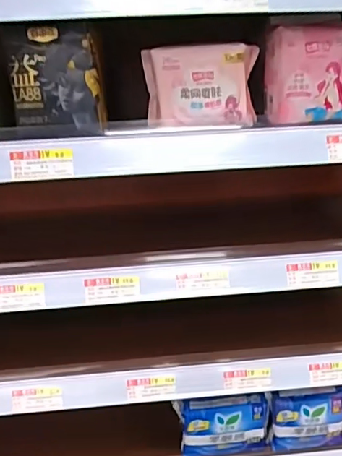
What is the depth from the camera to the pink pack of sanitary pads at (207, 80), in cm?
54.3
